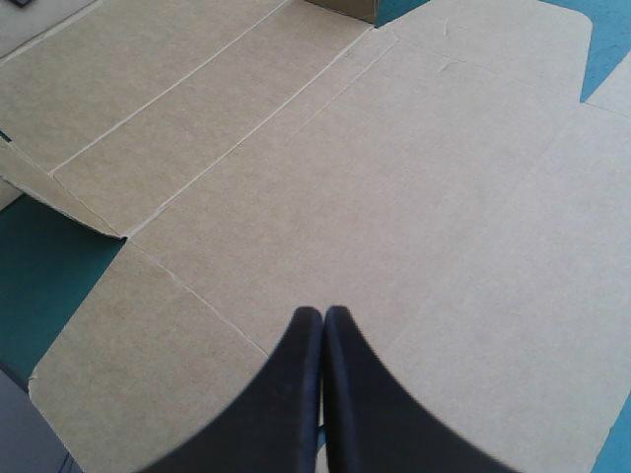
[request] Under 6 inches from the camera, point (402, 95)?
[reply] No
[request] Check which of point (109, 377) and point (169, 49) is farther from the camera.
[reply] point (169, 49)
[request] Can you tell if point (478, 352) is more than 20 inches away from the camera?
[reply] No
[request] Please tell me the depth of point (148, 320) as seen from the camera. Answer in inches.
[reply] 11.3
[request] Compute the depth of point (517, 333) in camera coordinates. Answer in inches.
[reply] 10.3
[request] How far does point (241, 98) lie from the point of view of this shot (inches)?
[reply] 15.7
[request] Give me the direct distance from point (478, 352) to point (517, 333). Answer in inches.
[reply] 0.9
